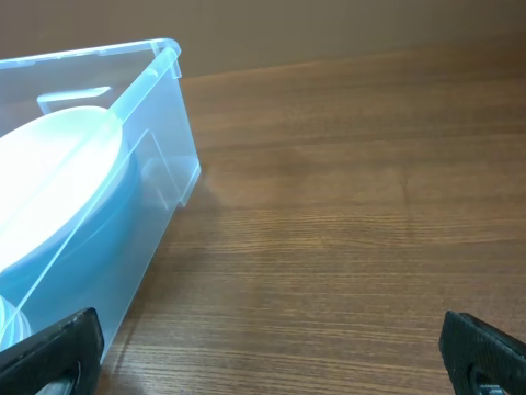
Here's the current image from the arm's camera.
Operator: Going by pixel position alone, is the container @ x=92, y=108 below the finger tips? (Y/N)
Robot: N.
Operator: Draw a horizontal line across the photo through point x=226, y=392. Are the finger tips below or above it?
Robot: Above.
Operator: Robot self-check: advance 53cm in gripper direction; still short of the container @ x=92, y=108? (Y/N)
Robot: N.
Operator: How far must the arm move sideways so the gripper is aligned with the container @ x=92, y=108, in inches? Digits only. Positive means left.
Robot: +7.2
